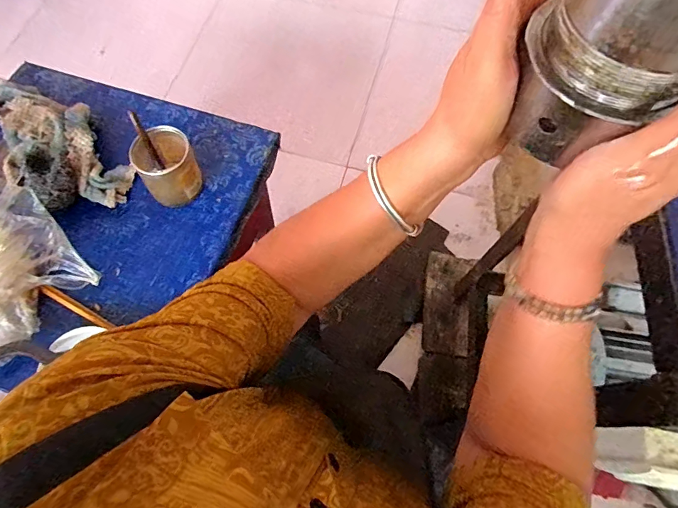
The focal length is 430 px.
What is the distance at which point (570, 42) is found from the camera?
0.238 meters

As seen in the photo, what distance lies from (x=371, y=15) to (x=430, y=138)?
134.5cm

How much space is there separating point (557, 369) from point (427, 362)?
662mm

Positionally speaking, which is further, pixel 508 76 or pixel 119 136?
pixel 119 136

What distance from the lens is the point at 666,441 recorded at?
38.0 cm

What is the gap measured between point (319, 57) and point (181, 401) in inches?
52.77

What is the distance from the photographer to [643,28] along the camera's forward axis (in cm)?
21.1

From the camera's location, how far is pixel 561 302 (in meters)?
0.300

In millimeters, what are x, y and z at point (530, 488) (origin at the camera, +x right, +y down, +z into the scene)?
(134, 165, 315)

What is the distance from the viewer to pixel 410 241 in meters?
1.091

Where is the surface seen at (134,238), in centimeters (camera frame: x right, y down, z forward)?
(-30.2, -2.4, 60.9)

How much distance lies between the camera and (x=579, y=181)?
26.1cm

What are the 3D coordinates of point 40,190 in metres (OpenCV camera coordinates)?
(-0.426, -0.091, 0.576)

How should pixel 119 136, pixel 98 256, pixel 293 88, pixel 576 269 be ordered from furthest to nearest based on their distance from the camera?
pixel 293 88
pixel 119 136
pixel 98 256
pixel 576 269

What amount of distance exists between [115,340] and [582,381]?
13.27 inches

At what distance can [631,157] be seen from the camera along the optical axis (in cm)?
24.2

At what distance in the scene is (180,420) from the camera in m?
0.238

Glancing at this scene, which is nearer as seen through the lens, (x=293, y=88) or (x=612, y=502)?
(x=612, y=502)

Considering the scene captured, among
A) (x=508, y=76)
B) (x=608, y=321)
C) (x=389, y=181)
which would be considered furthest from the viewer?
(x=608, y=321)

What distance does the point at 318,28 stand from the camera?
4.684 feet

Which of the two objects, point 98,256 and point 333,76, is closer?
point 98,256

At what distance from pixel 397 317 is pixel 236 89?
874 millimetres

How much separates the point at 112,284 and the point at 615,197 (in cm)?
57.6
